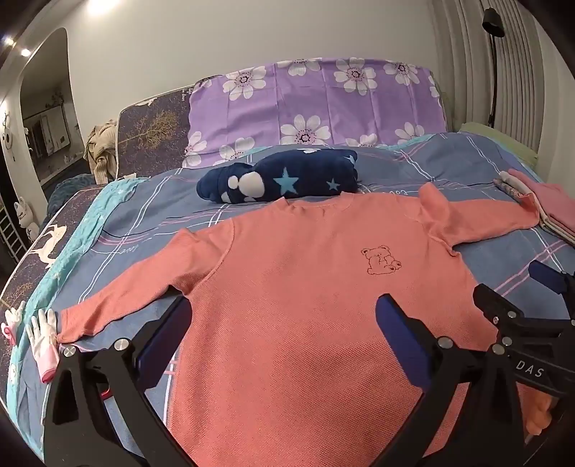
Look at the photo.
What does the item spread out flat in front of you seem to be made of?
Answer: Soft knitted fabric
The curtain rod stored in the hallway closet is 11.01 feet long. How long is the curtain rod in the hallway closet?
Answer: 11.01 feet
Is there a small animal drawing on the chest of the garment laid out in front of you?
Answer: Yes, there is a small bear outline on its chest.
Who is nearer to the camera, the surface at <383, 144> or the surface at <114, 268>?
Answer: surface at <114, 268>
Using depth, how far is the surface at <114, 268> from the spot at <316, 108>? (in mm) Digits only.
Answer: 1049
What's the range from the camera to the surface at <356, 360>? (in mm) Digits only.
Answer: 170
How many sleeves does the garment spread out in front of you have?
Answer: Two sleeves
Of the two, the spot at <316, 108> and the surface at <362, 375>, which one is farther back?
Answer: spot at <316, 108>
